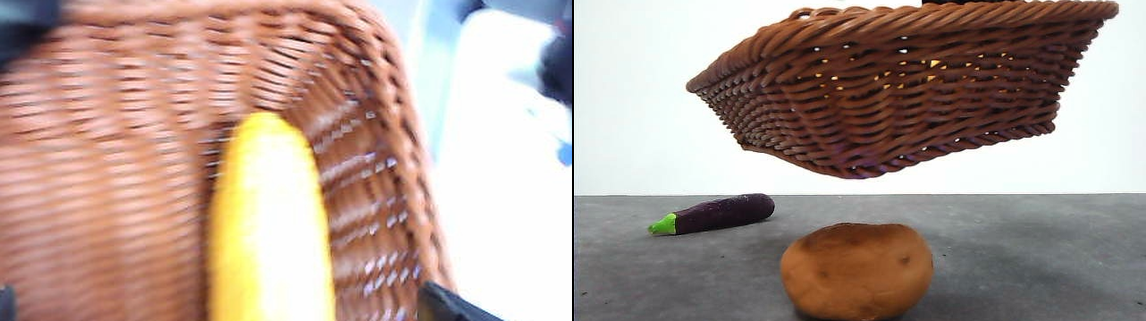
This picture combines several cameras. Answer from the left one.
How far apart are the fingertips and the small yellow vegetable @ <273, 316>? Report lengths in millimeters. The gap is 118 mm.
